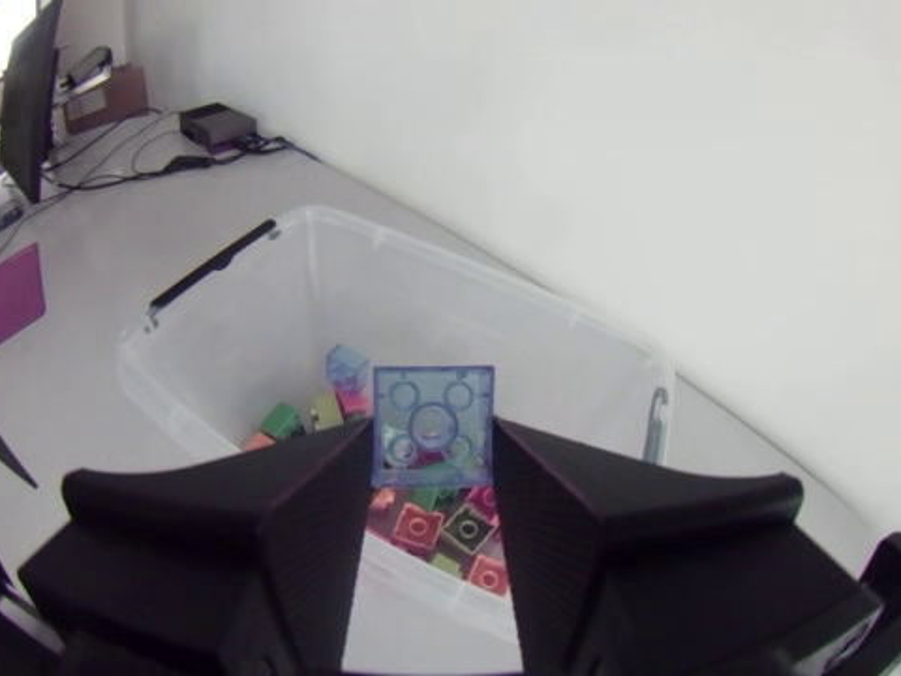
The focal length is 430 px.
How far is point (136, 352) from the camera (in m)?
0.191
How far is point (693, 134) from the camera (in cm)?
35.2
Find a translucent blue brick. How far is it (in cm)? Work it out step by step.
Position in the image: (430, 421)
Edges: (433, 367), (433, 487)
Size in pixels = 487 − 367 = 120 px
Physical size ≈ 3.0 cm
Distance = focal length × physical size / size in pixels = 430 × 3.0 / 120 = 10.8 cm
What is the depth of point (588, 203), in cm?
47.9
